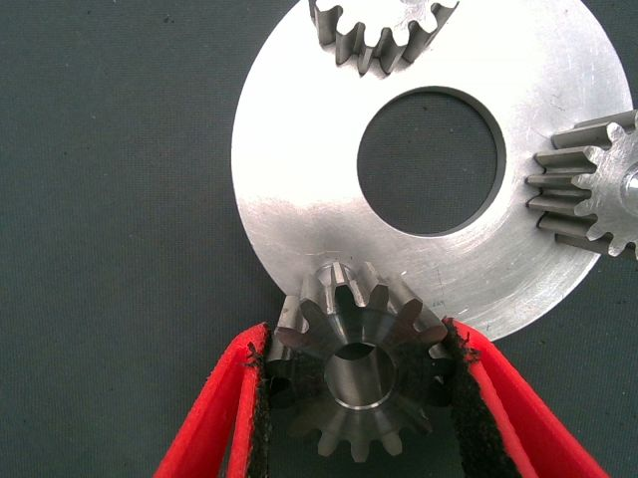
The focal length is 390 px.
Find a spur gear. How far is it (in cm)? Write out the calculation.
Location: (357, 375)
Edges: (272, 346), (443, 377)
Span in pixels = √((443 − 272)² + (377 − 346)²) = 174 px
Actual span ≈ 3.9 cm
Distance from the camera = focal length × actual span / span in pixels = 390 × 3.9 / 174 = 8.7 cm
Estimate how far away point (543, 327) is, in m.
0.148
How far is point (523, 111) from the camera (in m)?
0.127
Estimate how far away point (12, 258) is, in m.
0.146
